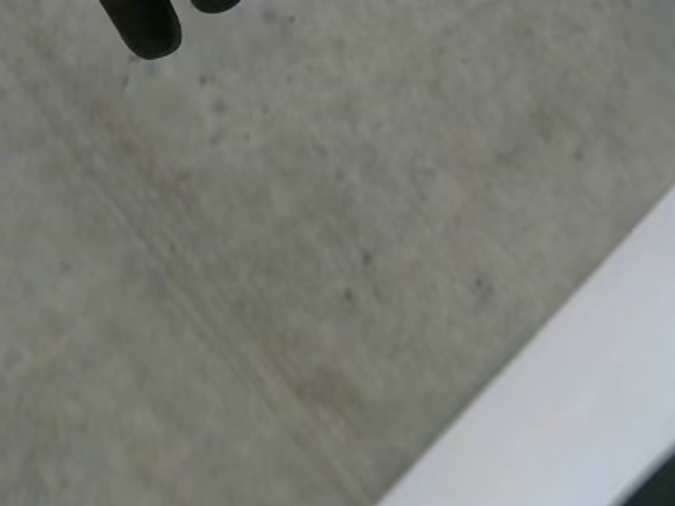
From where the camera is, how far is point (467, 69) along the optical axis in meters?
0.689

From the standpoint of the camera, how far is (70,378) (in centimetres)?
53.0

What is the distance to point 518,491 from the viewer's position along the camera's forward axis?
441 mm

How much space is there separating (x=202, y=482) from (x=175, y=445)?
3.6 cm

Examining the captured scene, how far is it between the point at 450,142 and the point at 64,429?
0.419 m

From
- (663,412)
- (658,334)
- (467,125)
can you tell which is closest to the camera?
(663,412)

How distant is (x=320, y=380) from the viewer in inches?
23.17

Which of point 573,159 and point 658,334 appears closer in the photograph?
point 658,334

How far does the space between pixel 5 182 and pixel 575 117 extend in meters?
0.560

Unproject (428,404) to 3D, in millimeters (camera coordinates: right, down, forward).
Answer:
(83, 137, 616)

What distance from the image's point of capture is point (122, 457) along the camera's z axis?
53.3 centimetres

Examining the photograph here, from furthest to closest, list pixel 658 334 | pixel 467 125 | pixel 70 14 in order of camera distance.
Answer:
pixel 467 125 → pixel 70 14 → pixel 658 334

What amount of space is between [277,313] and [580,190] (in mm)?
360

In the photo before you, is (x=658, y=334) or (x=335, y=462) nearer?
(x=658, y=334)

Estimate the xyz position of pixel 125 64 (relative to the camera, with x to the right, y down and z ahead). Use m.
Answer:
(-0.178, -0.160, 0.579)

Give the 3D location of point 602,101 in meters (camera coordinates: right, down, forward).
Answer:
(0.308, -0.176, 0.742)

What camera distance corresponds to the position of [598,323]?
577 mm

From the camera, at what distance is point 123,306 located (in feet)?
1.801

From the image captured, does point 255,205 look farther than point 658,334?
Yes

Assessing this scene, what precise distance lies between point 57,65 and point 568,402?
1.588ft

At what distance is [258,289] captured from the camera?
1.917 feet

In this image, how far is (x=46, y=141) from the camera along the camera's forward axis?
55.1cm

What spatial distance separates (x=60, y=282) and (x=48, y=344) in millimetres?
46
